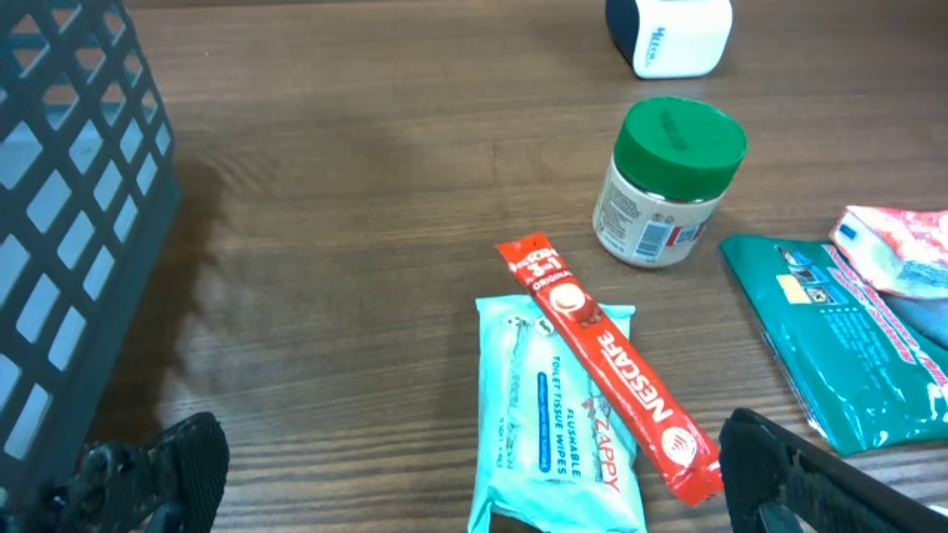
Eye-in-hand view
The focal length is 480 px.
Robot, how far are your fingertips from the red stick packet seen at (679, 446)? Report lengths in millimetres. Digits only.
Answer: 141
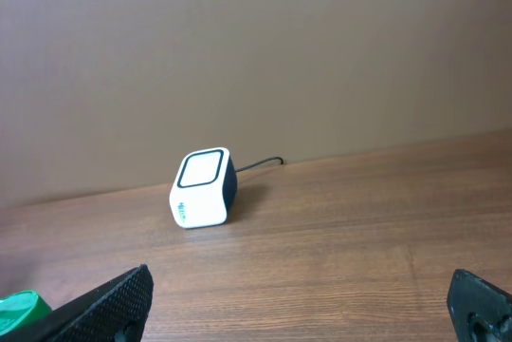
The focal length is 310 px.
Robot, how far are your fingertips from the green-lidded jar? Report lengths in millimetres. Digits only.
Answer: 332
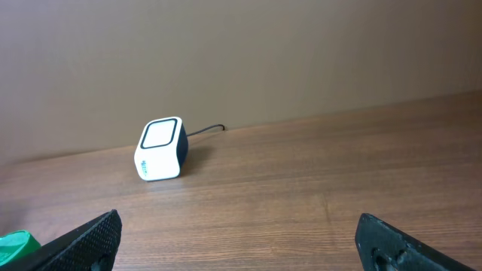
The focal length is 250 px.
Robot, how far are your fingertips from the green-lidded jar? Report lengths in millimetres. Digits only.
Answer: 332
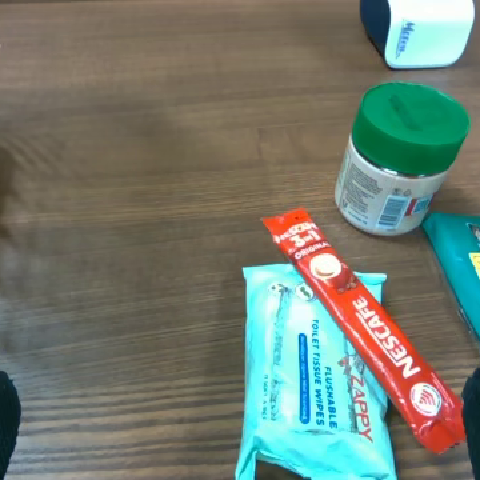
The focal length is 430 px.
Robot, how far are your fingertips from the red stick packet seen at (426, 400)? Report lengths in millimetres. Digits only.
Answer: 140
